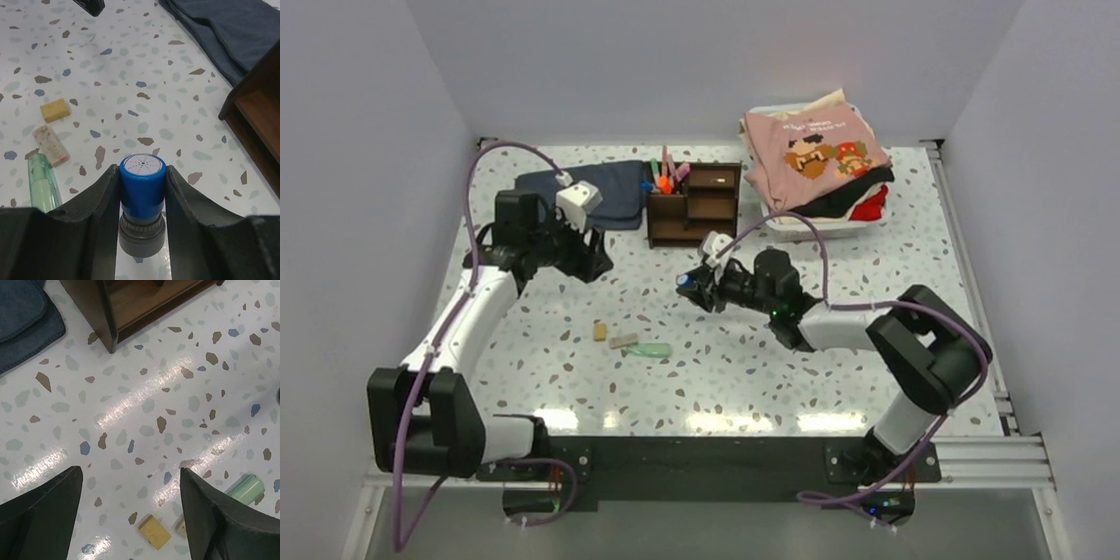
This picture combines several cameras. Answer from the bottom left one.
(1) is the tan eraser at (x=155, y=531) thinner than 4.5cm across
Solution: yep
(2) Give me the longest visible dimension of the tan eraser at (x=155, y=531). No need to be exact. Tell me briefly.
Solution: The estimated length of the tan eraser at (x=155, y=531) is 4cm.
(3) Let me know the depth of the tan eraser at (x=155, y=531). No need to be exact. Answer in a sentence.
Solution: The picture puts the tan eraser at (x=155, y=531) at a depth of 27cm.
